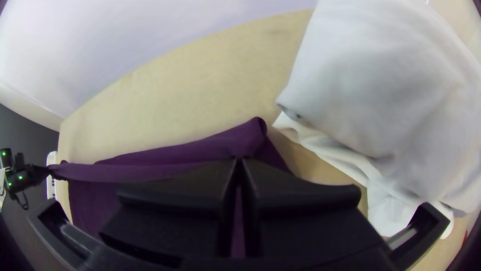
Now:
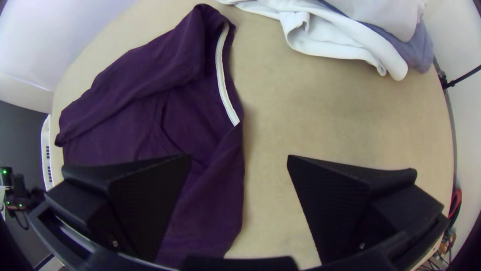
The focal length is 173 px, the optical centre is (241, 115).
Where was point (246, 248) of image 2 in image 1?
out of view
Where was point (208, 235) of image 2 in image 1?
out of view
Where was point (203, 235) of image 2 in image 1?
out of view
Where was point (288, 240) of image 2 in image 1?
out of view
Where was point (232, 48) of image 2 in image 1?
hidden
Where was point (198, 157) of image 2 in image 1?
out of view
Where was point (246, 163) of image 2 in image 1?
out of view
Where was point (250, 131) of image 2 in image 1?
out of view
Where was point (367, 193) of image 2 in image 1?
on the gripper
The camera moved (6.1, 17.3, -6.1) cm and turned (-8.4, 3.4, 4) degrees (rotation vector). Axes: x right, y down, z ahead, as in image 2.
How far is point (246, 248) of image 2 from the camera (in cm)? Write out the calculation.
Match in image 1: out of view, so can't triangulate
Depth by eye ≈ 17.2 cm
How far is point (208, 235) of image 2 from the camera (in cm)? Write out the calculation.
Match in image 1: out of view, so can't triangulate
Depth by eye ≈ 18.0 cm
